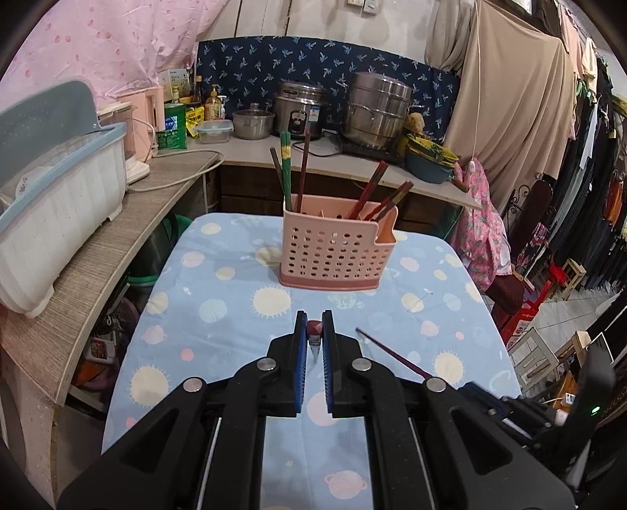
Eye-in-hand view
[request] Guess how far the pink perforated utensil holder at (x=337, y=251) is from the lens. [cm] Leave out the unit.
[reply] 36.9
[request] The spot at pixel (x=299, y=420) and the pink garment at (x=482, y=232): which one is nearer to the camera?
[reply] spot at pixel (x=299, y=420)
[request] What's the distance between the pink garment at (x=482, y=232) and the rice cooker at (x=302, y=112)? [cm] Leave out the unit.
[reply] 97.3
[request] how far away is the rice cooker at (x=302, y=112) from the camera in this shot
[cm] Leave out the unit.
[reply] 89.0
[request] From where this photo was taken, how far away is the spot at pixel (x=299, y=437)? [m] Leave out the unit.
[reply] 0.231
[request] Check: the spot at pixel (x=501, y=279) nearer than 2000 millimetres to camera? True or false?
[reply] True.
